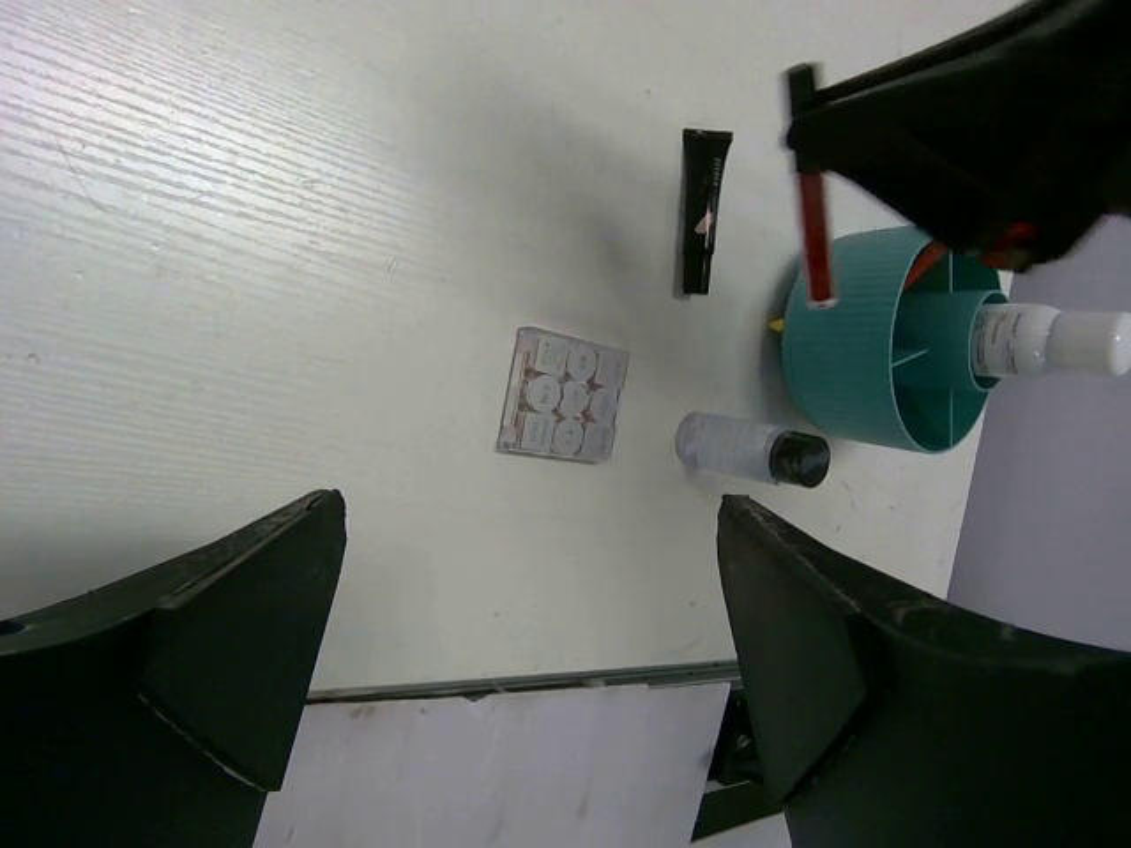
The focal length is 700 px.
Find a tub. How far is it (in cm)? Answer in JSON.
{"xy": [875, 363], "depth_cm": 41.1}
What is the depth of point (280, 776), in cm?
11.6
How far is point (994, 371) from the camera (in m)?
0.41
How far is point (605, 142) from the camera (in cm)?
38.0
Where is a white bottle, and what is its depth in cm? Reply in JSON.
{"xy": [1061, 341], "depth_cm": 37.9}
